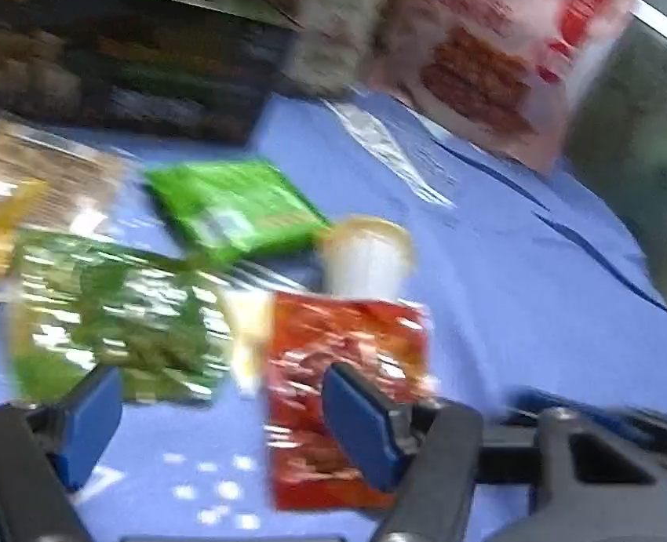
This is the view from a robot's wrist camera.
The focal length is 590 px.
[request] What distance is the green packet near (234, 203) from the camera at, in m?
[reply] Around 0.273 metres.
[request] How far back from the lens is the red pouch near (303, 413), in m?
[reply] Around 0.213 metres.
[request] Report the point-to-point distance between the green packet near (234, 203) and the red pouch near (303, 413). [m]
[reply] Around 0.110 metres.
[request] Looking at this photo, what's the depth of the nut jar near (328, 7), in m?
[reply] Around 0.441 metres.
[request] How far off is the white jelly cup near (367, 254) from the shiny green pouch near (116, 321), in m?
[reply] Around 0.119 metres.
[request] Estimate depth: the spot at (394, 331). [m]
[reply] Around 0.249 metres.
